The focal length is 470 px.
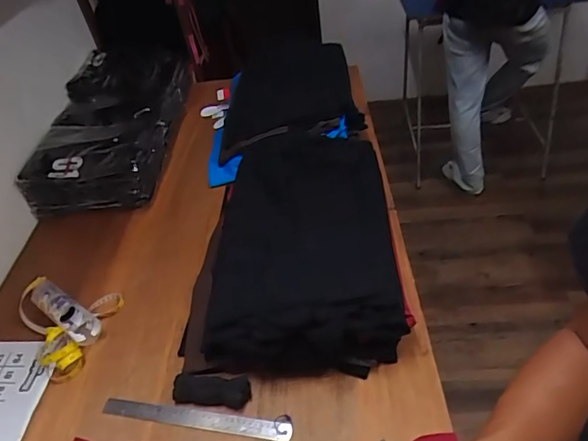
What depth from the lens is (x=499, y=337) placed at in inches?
67.77

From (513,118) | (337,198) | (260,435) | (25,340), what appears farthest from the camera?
(513,118)

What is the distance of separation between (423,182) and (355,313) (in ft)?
5.840

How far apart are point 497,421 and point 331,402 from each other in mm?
426

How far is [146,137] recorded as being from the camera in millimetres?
1197

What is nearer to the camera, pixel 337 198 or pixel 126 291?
pixel 126 291

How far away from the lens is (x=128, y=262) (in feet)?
3.432

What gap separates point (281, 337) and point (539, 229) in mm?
1820

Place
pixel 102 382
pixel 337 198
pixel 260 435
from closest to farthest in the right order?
pixel 260 435
pixel 102 382
pixel 337 198

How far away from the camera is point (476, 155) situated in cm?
222.4

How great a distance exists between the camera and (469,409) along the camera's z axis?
58.13 inches

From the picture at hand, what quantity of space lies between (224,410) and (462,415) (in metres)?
0.983

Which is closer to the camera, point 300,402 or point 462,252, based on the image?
point 300,402

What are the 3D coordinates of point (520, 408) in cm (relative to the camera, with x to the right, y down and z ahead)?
(18.9, 15.7, 39.4)

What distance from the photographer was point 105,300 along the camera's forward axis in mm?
974

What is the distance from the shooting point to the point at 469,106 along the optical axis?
2.093 meters

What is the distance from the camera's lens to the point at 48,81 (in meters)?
1.287

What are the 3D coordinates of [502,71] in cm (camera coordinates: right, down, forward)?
(107.2, -76.8, 242.4)

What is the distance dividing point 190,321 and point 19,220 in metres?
0.617

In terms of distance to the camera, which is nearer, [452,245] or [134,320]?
[134,320]

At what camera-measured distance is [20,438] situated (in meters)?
0.780

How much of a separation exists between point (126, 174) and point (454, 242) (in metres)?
1.492

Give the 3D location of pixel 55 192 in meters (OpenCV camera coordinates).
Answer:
(-0.576, -0.068, 1.138)
